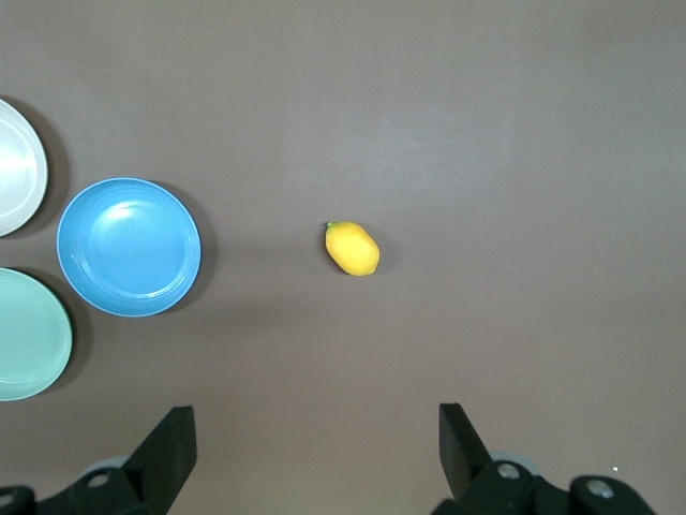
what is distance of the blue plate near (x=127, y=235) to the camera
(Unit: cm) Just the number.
60.3
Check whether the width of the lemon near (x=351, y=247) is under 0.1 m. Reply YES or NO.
YES
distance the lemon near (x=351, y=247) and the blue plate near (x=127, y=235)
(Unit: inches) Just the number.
12.9
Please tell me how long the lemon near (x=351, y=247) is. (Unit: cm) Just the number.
9.5
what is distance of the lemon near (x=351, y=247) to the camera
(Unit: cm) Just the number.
57.3
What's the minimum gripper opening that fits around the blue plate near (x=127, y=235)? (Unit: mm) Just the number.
200
